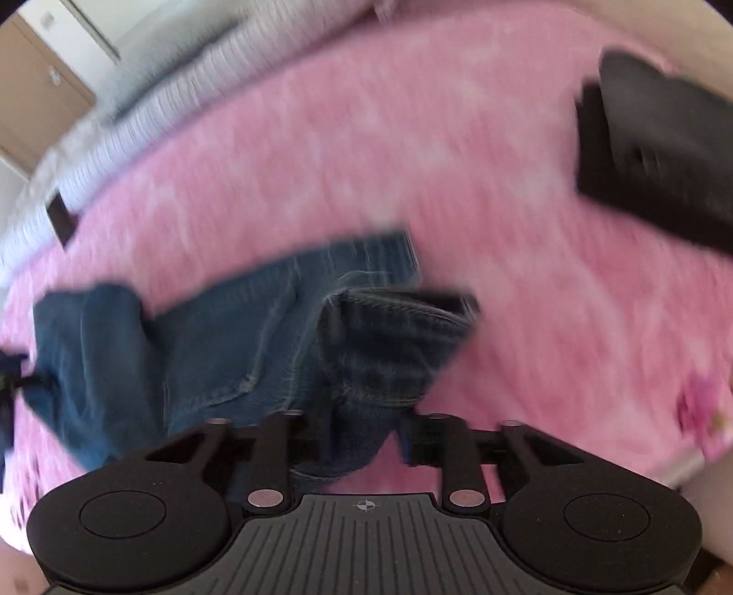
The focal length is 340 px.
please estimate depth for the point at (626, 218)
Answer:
26 cm.
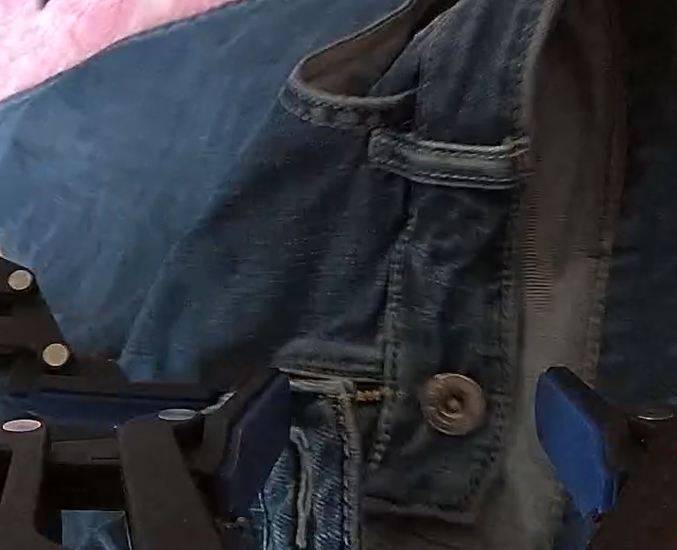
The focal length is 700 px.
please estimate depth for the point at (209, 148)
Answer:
35 cm.
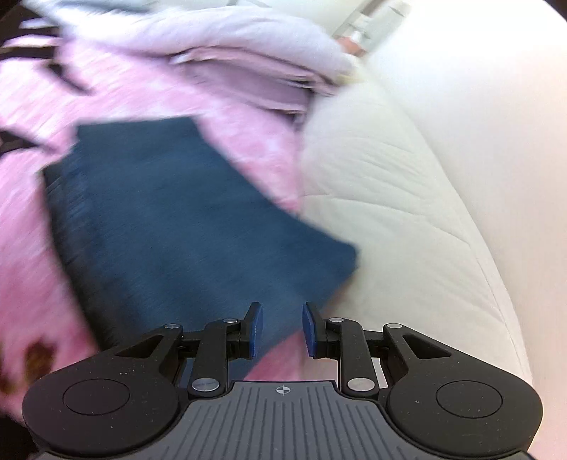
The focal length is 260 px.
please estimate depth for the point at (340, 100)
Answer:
61 cm.
